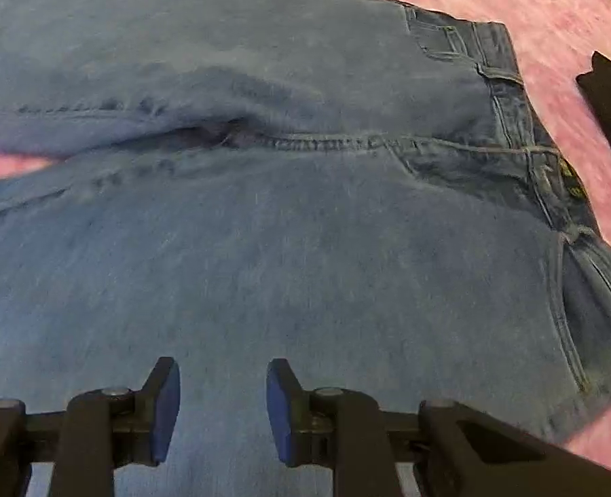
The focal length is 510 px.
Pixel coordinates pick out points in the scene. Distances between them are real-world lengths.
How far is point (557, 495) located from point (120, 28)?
387 mm

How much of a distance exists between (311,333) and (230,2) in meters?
0.289

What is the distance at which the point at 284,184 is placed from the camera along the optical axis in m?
0.294

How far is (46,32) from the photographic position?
0.323 m

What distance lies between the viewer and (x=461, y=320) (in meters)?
0.286

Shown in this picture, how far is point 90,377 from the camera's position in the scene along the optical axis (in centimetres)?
21.7

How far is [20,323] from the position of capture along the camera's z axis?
0.219 m

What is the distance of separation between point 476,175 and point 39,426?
0.326 m

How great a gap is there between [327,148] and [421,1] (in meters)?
0.292

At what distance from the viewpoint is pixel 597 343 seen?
0.314m

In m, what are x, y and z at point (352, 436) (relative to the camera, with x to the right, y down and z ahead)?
(0.009, 0.033, 0.086)

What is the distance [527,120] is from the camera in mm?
410

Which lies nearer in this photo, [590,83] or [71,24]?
[71,24]

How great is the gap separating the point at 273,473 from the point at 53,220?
171 millimetres

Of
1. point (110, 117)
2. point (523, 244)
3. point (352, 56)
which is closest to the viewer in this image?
point (110, 117)

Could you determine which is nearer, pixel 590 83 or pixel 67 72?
pixel 67 72

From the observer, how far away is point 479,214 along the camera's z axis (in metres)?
0.327

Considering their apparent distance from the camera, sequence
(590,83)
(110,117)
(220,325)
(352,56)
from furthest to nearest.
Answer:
(590,83)
(352,56)
(110,117)
(220,325)

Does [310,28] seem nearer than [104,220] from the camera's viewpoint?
No

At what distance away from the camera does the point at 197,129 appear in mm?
297

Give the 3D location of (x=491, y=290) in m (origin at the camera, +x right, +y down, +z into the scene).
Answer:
(0.116, 0.025, 0.301)

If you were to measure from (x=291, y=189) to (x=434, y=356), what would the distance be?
0.124m

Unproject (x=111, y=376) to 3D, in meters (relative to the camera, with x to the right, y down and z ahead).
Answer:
(-0.089, 0.060, 0.220)
